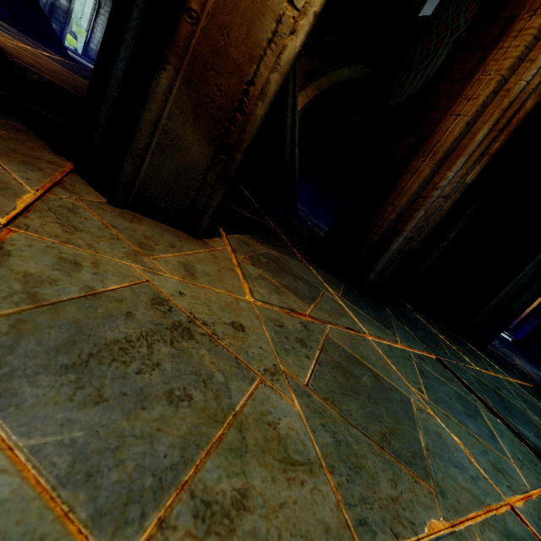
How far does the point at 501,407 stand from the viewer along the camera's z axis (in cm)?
242

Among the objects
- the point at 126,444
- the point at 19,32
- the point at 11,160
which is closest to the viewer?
the point at 126,444

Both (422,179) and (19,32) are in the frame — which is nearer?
(422,179)

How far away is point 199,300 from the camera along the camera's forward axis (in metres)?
1.25

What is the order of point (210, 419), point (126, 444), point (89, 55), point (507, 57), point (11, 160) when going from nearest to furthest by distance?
point (126, 444) → point (210, 419) → point (11, 160) → point (507, 57) → point (89, 55)

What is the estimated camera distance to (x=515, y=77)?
8.45 ft

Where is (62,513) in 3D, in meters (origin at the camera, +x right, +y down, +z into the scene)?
(-0.36, 0.42, 0.47)

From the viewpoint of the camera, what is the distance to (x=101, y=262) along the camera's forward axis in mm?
1100

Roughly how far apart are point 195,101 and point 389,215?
2.38 meters

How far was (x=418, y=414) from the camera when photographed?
151cm

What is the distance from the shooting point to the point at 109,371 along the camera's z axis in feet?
2.40

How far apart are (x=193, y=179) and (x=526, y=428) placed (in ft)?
10.9

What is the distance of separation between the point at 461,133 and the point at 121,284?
336 centimetres

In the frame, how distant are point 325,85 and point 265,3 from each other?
1225cm

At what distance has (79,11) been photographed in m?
28.6

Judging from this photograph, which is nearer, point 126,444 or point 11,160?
point 126,444

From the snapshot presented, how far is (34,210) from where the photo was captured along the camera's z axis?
1.18 meters

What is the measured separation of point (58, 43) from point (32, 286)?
13844 mm

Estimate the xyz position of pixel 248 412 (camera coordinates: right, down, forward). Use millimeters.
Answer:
(-72, 455, 869)

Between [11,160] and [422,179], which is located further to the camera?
[422,179]

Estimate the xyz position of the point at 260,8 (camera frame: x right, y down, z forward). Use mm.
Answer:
(-50, -1359, 1400)

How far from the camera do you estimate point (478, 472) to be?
4.37 ft

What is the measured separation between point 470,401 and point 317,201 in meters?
12.4
